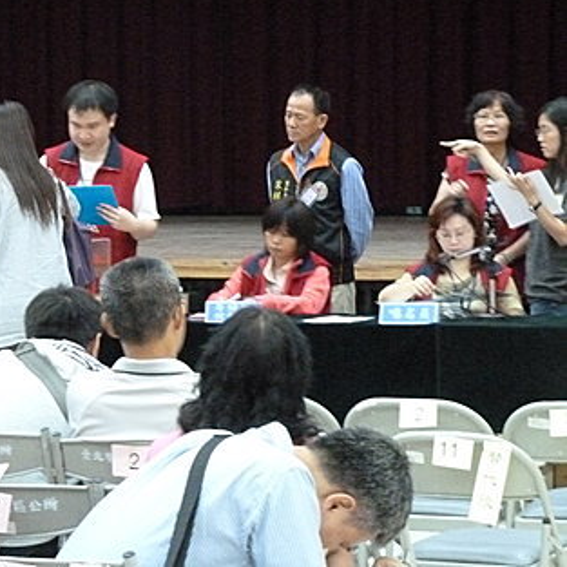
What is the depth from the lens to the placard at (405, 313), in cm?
1188.0
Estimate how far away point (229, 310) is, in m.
11.915
